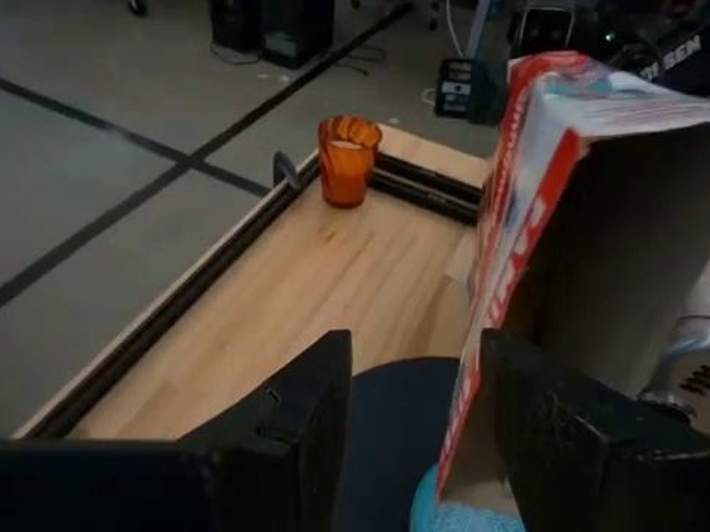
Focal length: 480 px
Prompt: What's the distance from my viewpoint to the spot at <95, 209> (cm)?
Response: 194.5

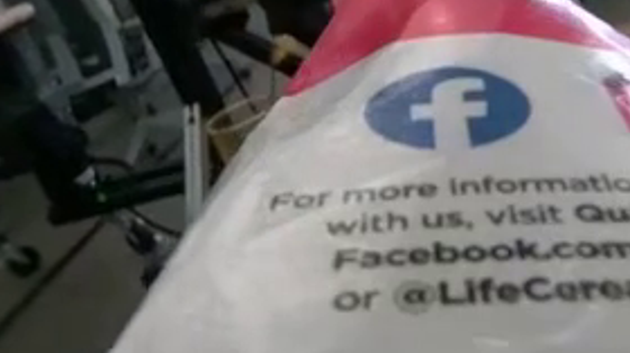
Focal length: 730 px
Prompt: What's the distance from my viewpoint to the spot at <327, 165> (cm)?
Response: 7.9

